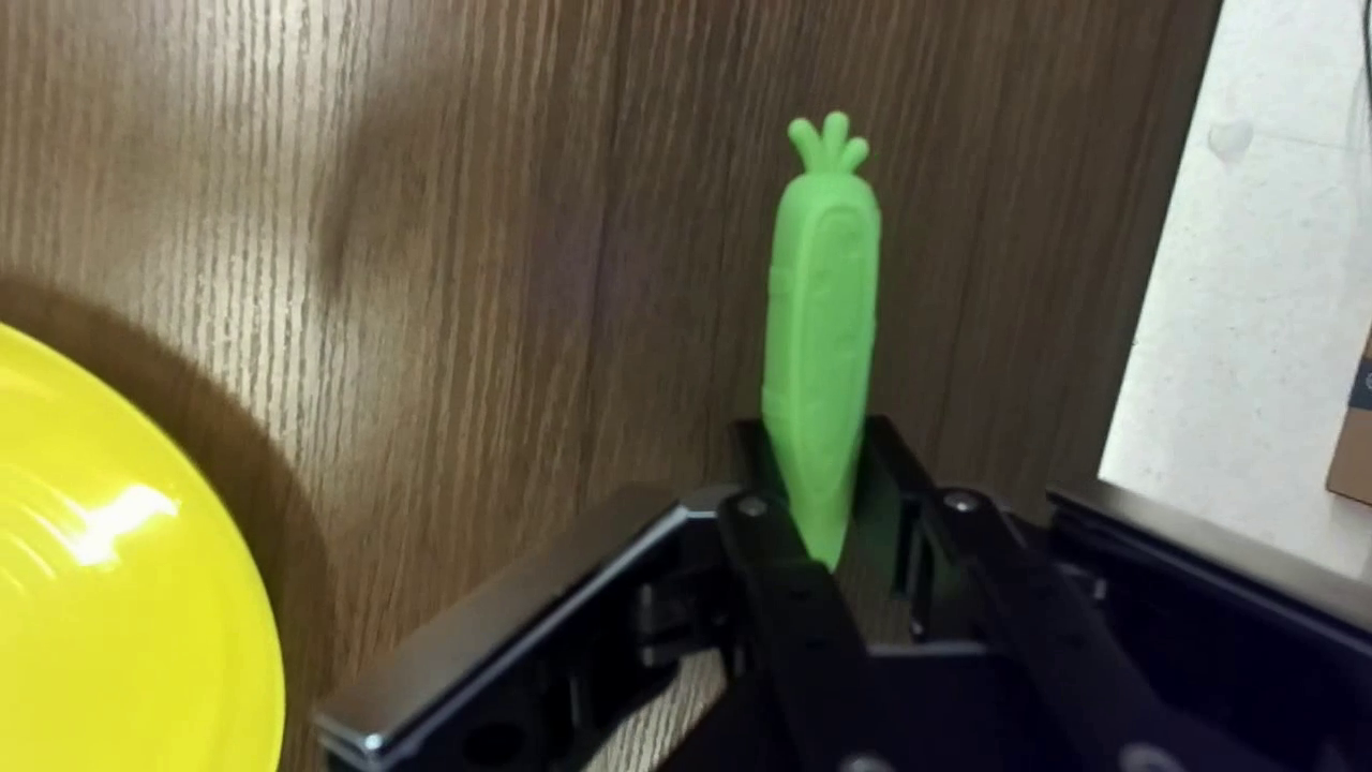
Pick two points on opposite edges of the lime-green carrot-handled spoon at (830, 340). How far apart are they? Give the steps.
True span ≈ 2.2 cm
Endpoints: (765, 337), (874, 343)
Span in pixels = √((874 − 765)² + (343 − 337)²) = 109 px
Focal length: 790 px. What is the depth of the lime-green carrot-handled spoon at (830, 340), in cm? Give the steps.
Depth = focal length × true span / span in pixels = 790 × 2.2 / 109 = 15.9 cm
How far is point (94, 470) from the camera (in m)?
0.182
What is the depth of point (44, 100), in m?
0.166
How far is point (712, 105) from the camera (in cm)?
18.5
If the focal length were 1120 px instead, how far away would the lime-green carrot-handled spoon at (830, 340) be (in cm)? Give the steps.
Depth = focal length × true span / span in pixels = 1120 × 2.2 / 109 = 22.6 cm
